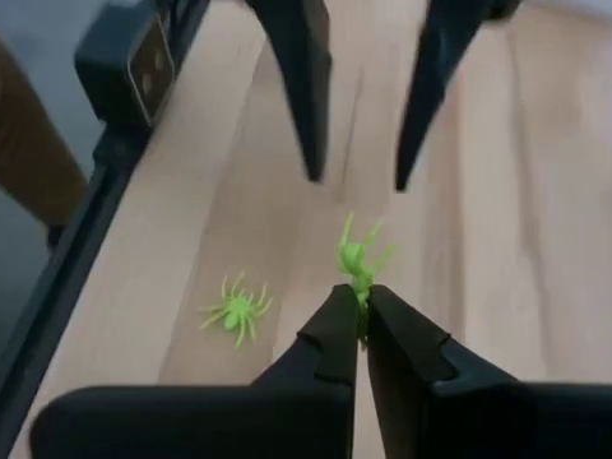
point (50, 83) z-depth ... 128.8 cm.
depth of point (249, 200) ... 24.4 cm.
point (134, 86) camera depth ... 20.4 cm.
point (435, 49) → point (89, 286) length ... 19.2 cm.
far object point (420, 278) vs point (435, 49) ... Point (420, 278).
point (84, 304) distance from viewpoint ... 20.8 cm.
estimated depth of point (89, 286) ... 21.2 cm.
